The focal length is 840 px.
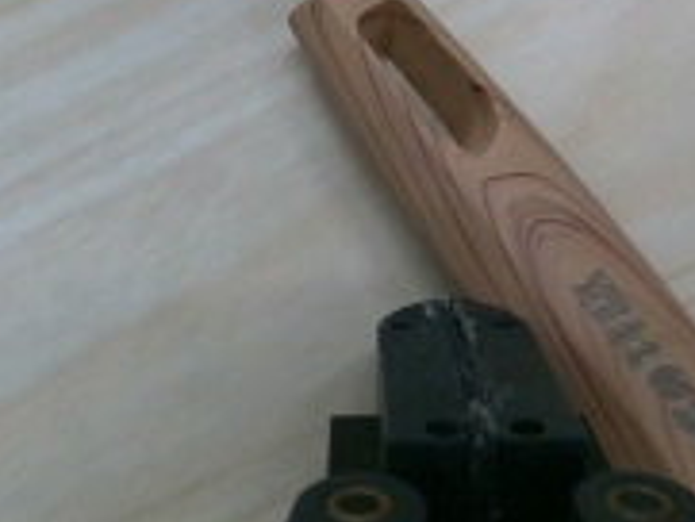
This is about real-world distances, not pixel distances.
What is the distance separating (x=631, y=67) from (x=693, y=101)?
0.43 inches

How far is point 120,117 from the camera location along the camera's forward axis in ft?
0.40

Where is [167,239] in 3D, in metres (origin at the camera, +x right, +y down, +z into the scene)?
(-0.026, -0.003, 0.120)

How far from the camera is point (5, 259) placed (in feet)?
0.39

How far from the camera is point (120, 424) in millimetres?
117

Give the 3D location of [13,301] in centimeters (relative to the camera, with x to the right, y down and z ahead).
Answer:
(-4.6, 0.6, 11.7)

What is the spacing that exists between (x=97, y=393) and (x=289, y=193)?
39mm

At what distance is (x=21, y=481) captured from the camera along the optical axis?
0.12 metres

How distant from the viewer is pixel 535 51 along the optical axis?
0.12 metres

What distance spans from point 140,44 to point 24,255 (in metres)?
0.03

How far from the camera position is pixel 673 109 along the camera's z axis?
0.12 meters

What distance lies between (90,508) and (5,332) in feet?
0.09

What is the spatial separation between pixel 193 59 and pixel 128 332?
0.04 m

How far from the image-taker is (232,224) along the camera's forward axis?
12.2 cm

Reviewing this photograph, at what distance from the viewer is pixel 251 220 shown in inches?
4.80

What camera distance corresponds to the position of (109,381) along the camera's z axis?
11.8cm

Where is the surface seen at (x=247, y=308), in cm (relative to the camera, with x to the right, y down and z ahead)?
(-1.4, 0.7, 12.0)
